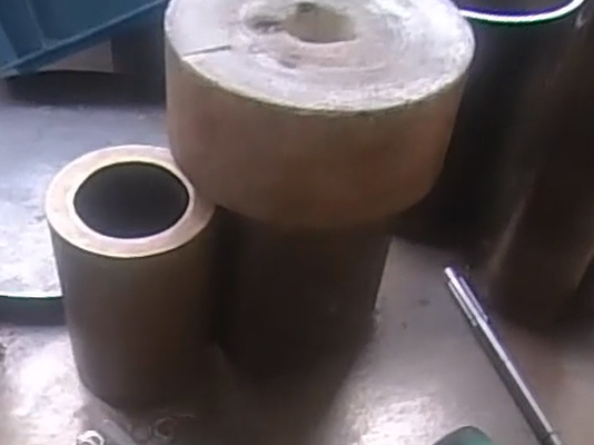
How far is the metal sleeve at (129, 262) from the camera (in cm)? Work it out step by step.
Opposite edges: (116, 146), (164, 403)
Real span ~ 15.1 cm
Span in pixels = sqrt((164 - 116)**2 + (403 - 146)**2) = 261 px
Focal length ~ 790 px
Depth = focal length * real span / span in pixels = 790 * 15.1 / 261 = 45.7 cm
